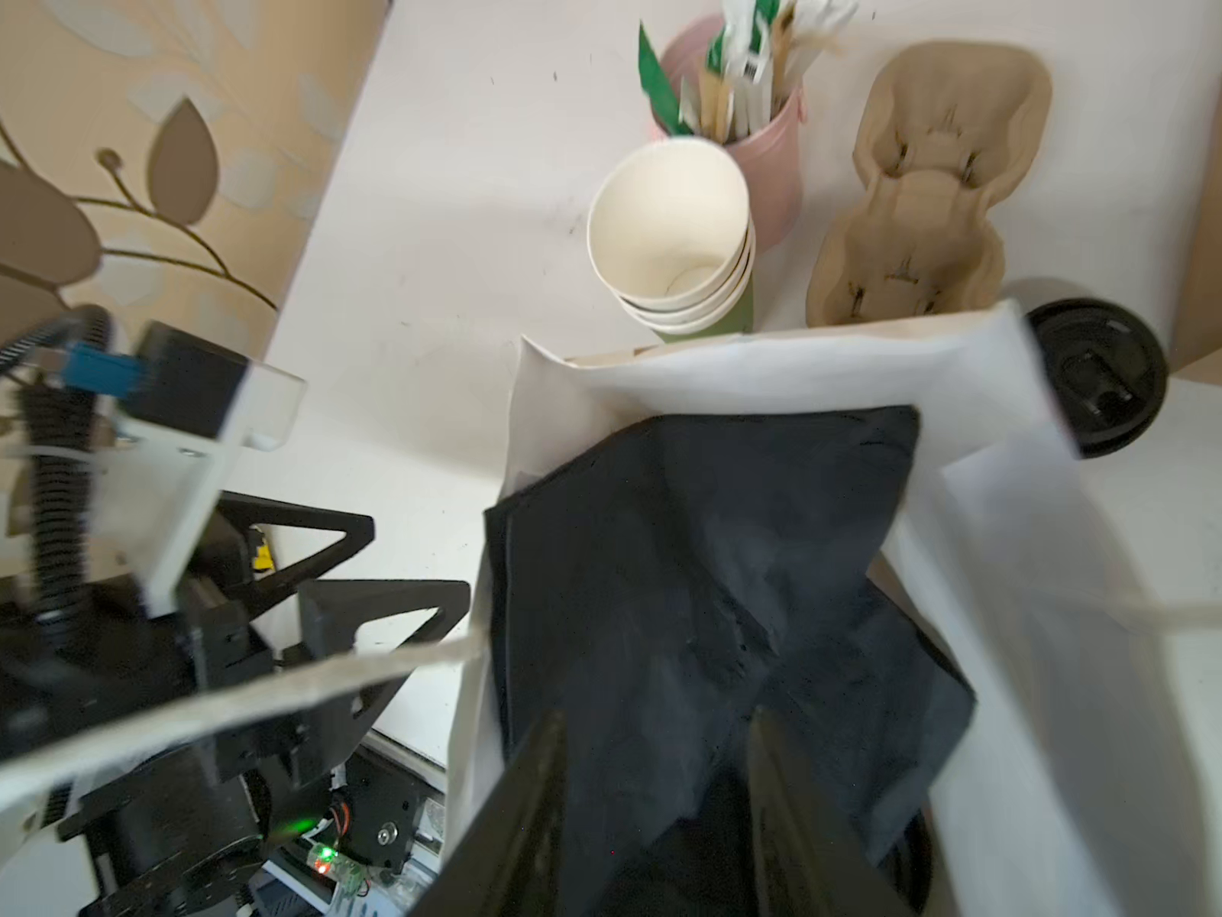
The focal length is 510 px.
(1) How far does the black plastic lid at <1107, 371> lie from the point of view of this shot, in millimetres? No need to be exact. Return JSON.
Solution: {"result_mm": 288}
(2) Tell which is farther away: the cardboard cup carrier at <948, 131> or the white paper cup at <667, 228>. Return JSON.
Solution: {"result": "cardboard cup carrier"}
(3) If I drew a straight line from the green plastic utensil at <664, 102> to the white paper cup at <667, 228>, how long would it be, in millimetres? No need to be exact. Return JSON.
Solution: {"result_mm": 60}
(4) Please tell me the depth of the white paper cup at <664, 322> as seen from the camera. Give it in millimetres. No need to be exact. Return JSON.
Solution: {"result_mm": 286}
